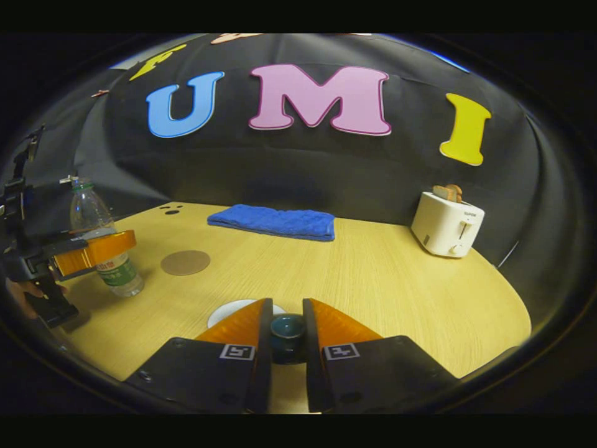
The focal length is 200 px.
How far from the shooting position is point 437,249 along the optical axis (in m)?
0.421

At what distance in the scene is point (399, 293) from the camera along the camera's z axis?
11.17 inches

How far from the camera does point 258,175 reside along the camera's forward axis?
2.010 ft

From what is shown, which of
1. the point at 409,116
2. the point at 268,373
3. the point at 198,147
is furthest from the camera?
the point at 198,147

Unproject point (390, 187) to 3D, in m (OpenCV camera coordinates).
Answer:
(0.272, -0.127, 0.558)

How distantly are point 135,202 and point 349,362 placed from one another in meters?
0.939

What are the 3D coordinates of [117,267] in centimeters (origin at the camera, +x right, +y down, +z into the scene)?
(-24.0, 5.9, 18.7)

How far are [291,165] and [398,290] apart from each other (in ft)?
1.515

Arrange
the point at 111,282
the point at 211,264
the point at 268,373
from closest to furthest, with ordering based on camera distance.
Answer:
1. the point at 268,373
2. the point at 111,282
3. the point at 211,264

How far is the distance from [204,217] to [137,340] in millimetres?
475

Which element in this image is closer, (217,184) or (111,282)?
(111,282)

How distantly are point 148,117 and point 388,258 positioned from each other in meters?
0.926

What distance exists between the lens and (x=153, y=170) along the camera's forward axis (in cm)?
63.2

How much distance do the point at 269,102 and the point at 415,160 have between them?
17.17 inches

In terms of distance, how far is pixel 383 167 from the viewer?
1.730 feet

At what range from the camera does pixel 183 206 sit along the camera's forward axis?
2.227ft

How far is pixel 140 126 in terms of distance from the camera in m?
0.529

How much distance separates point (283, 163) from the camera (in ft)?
1.893

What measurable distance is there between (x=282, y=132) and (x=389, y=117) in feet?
0.980

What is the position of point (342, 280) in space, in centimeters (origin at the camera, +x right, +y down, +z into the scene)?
(7.3, 10.2, 31.6)

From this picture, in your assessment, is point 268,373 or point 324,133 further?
point 324,133

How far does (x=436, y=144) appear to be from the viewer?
1.454ft

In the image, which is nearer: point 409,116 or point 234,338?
point 234,338
